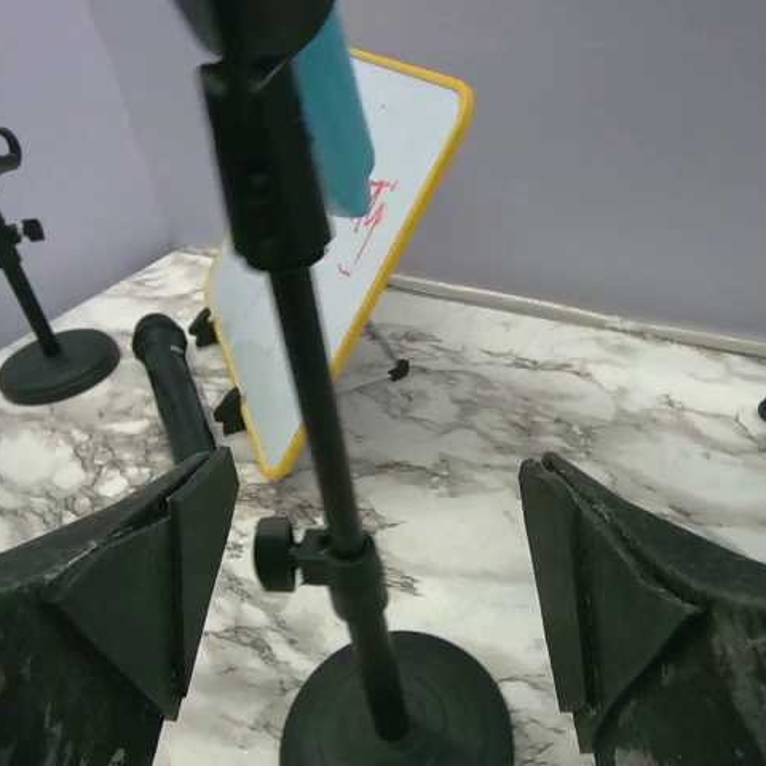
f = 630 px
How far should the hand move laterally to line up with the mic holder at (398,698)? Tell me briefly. Approximately 0.3 centimeters right.
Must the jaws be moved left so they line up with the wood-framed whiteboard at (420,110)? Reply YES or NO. NO
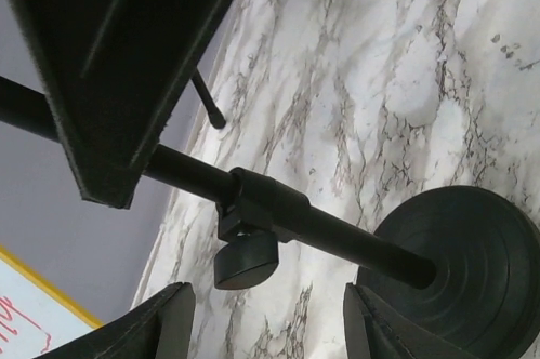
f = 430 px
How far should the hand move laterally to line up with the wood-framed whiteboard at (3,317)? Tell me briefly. Approximately 21.2 centimeters left.
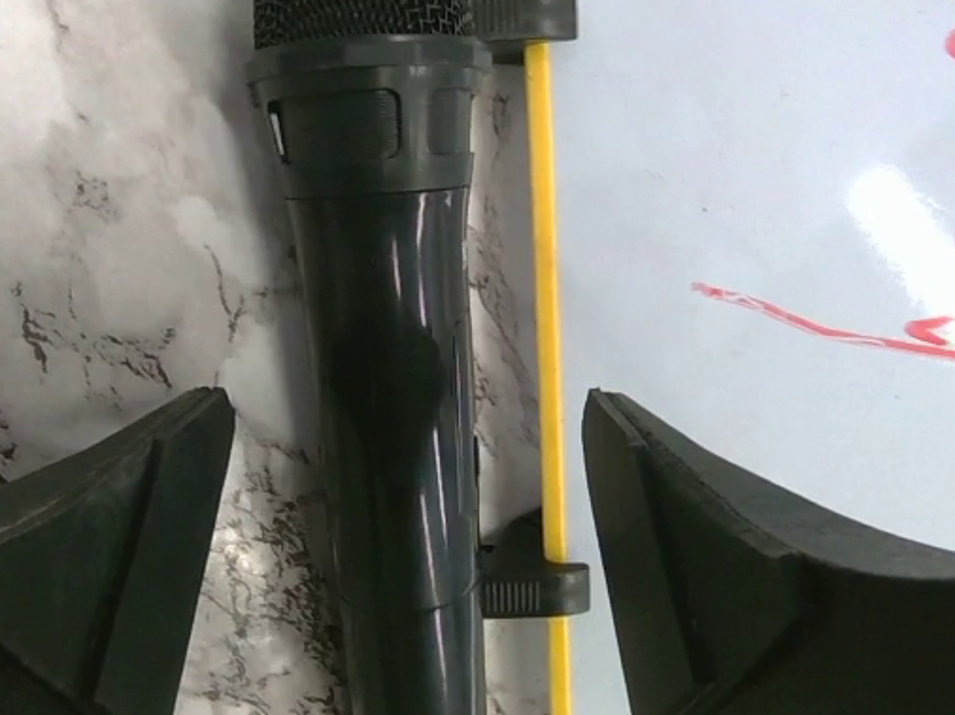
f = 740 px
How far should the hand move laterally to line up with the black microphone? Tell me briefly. Approximately 0.6 centimeters left.
